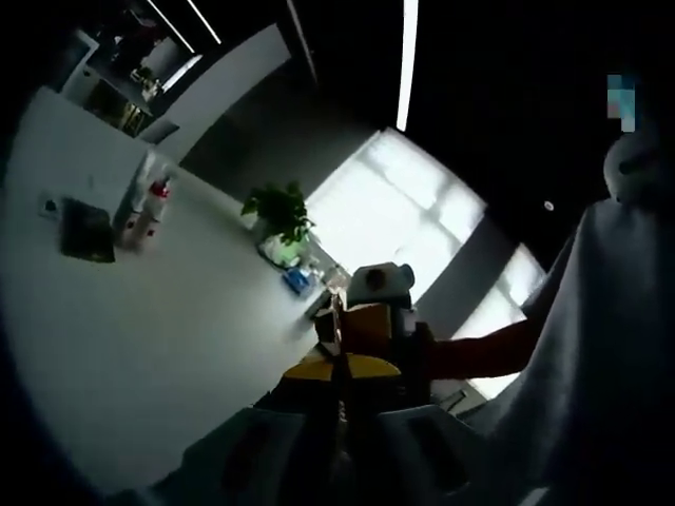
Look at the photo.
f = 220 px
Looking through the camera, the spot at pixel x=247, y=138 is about 278 centimetres away.
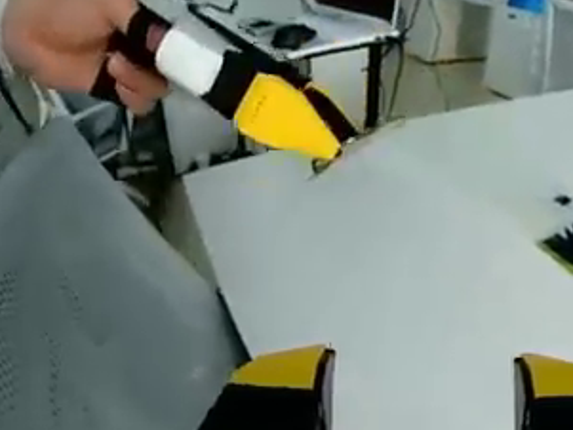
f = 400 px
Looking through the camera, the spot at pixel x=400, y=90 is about 288 centimetres away.
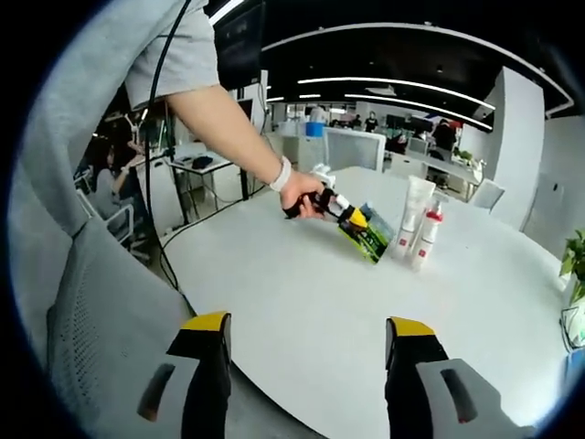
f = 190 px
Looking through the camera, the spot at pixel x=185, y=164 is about 64 centimetres away.
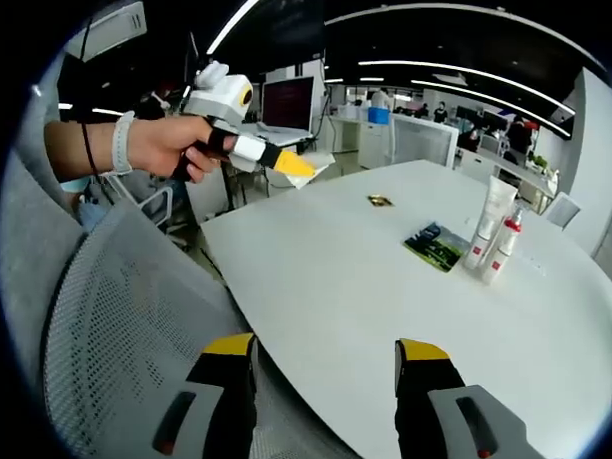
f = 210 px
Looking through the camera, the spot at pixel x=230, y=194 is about 165 centimetres away.
